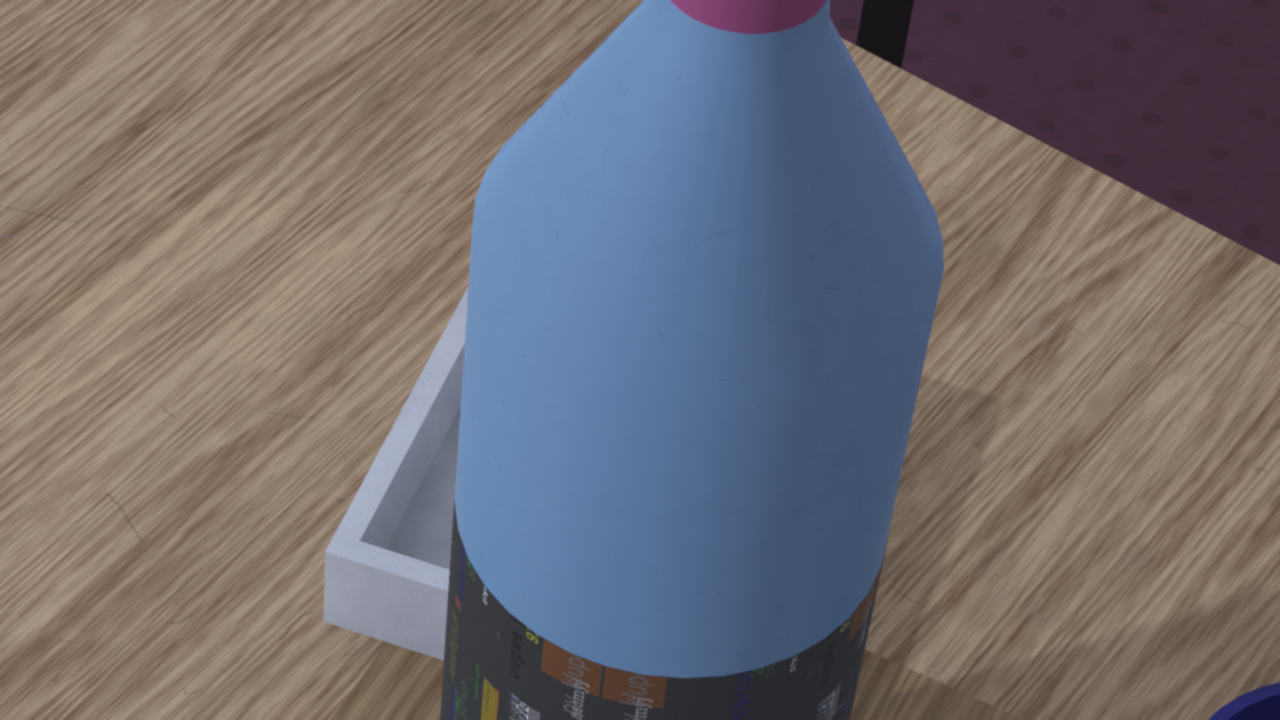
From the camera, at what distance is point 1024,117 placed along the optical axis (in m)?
2.117

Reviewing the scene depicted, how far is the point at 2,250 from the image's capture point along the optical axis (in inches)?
36.90

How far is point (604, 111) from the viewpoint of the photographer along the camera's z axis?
59.7 centimetres

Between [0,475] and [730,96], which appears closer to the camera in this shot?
[730,96]

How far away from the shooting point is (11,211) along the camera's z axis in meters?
0.948

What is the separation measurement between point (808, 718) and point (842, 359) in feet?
0.354

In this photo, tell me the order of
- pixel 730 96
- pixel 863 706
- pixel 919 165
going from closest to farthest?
pixel 730 96, pixel 863 706, pixel 919 165

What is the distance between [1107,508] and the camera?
2.971 ft

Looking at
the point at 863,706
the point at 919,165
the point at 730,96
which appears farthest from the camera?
the point at 919,165

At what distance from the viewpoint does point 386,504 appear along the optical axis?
33.75 inches

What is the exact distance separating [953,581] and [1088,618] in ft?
0.118

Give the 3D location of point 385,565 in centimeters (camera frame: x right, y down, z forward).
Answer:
(-6.3, 5.1, 83.6)

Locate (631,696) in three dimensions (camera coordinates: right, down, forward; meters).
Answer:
(-0.002, 0.066, 0.663)

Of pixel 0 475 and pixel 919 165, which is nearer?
pixel 0 475

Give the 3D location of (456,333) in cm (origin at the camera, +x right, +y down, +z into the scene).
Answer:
(-4.8, -0.7, 89.2)

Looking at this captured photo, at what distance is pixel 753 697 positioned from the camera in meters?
0.668

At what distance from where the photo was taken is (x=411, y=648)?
33.59 inches

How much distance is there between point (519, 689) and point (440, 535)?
0.200m

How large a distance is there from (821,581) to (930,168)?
357 mm

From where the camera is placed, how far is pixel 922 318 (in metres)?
0.620

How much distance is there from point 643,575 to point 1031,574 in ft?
0.889

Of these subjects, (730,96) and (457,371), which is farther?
(457,371)

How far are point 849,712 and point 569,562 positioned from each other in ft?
0.323
